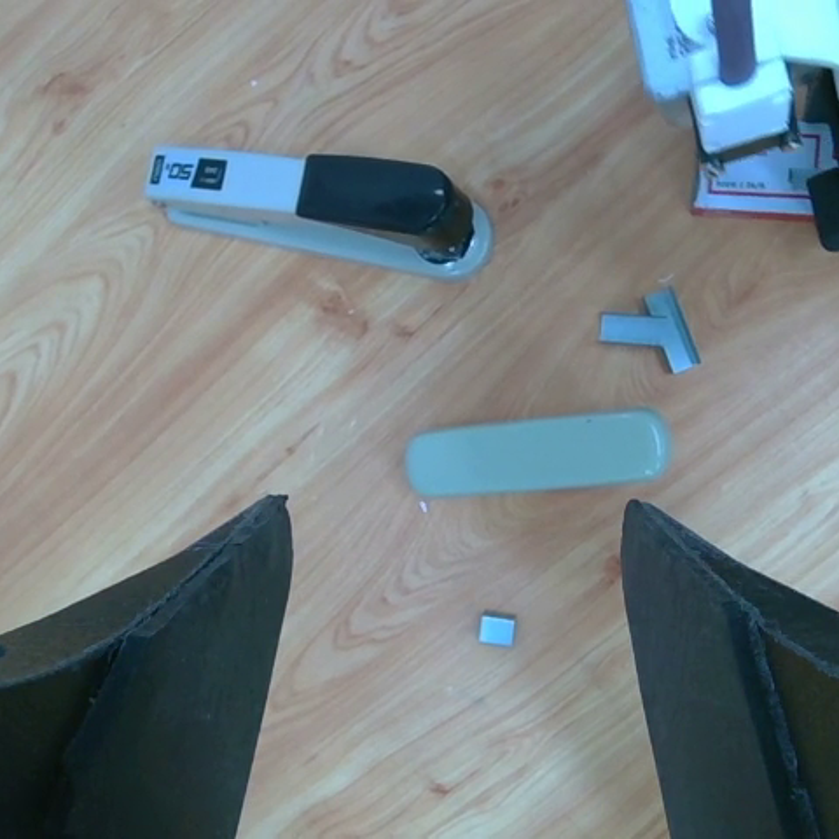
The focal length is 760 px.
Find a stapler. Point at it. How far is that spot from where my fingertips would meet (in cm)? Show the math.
Where the fingertips would meet: pixel (453, 515), depth ≈ 14.9 cm
Stapler: pixel (373, 210), depth ≈ 28.5 cm
Ahead = object depth - fingertip depth = 28.5 - 14.9 = 13.6 cm
Right of the fingertips ≈ -3.2 cm
Down from the fingertips ≈ -9.9 cm
Total distance = √(ahead² + right² + down²) = √(13.6² + (-3.2)² + (-9.9)²) = 17.1 cm
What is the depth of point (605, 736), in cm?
33.1
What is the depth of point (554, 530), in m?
0.334
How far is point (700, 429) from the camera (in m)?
0.326
